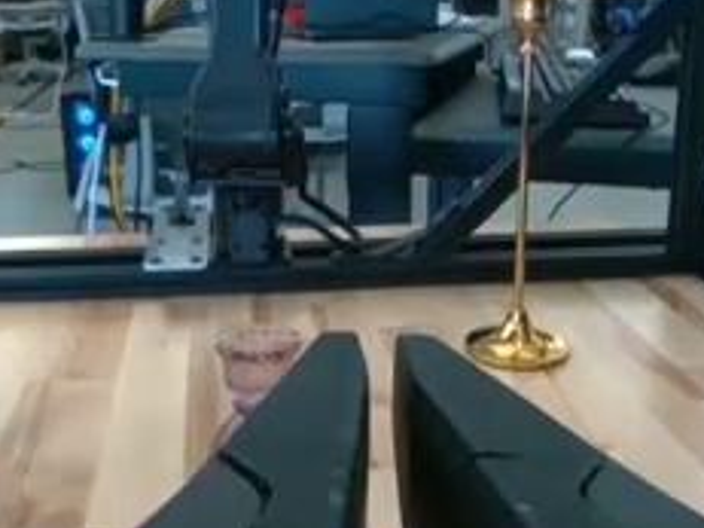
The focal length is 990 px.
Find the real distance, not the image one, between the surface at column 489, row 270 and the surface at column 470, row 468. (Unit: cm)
77 cm
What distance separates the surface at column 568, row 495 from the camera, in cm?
Looks like 7 cm.
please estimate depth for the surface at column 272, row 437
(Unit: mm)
I'd say 80 mm.
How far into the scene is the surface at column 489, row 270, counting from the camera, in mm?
841 mm or so.
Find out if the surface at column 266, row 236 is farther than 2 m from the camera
No
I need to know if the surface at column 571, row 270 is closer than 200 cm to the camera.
Yes
